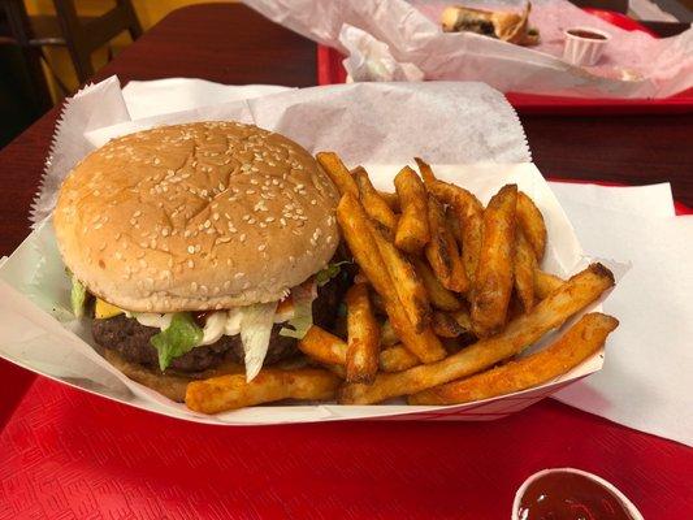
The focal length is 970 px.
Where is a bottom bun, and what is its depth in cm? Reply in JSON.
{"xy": [182, 380], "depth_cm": 39.3}
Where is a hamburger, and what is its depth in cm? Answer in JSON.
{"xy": [199, 251], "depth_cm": 37.9}
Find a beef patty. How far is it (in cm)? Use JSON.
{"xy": [219, 350], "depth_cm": 38.9}
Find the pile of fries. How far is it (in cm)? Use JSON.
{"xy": [432, 300], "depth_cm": 39.1}
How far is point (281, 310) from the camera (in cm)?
39.4
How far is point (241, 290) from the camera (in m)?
0.38
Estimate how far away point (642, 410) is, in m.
0.40
